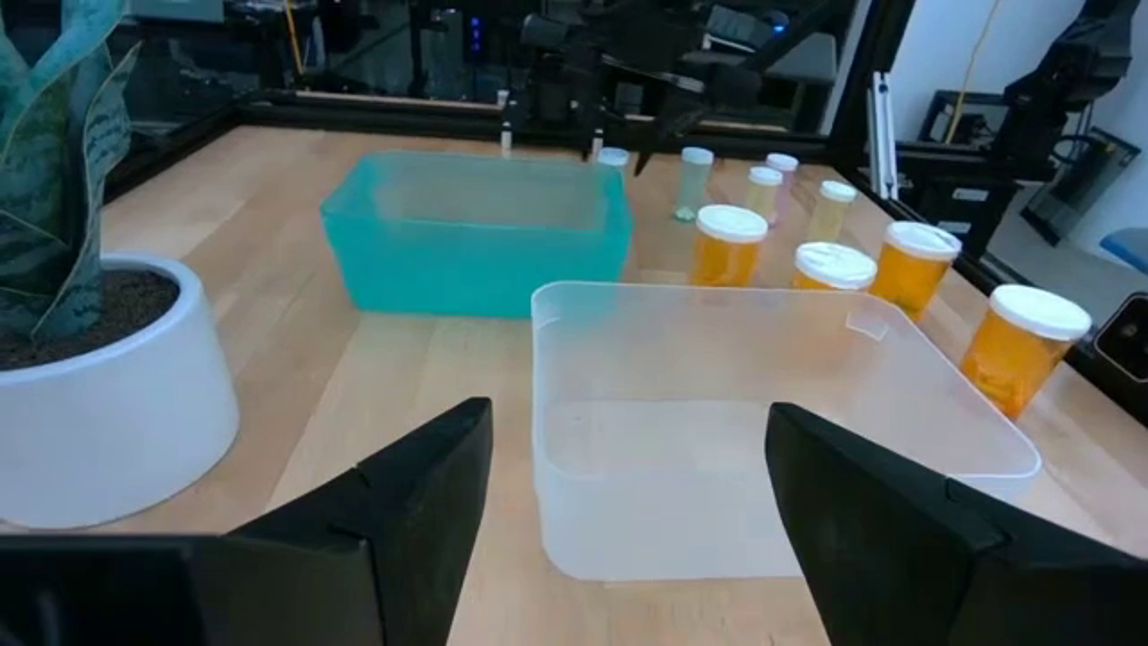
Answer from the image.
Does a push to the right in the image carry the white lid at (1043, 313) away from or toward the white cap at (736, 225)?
away from
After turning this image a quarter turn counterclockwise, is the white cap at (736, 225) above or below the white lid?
below
